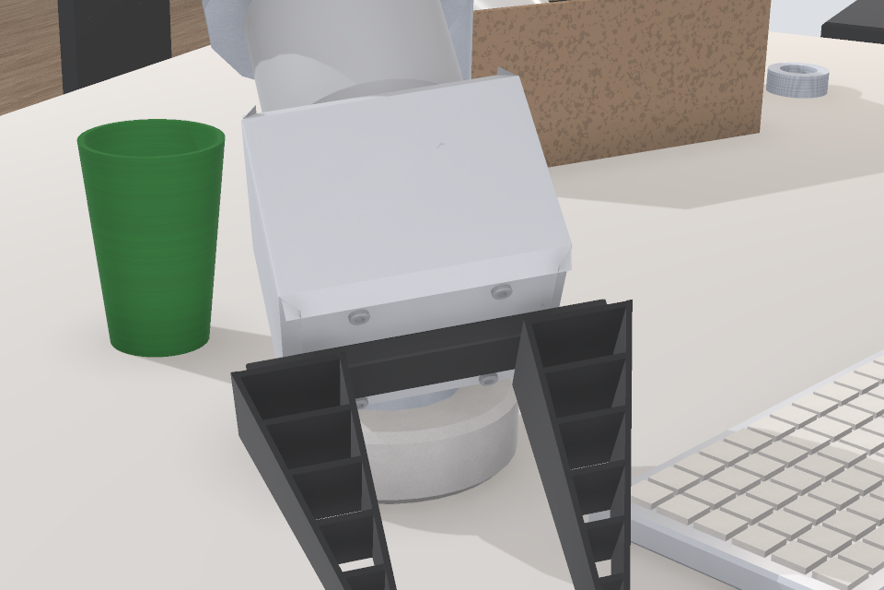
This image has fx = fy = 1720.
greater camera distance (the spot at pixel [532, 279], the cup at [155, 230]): cup at [155, 230]
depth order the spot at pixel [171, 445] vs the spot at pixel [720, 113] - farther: spot at pixel [720, 113]
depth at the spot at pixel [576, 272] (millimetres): 1044
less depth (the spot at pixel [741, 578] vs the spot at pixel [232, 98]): spot at pixel [741, 578]
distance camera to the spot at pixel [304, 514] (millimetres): 382
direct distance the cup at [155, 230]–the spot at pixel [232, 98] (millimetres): 568
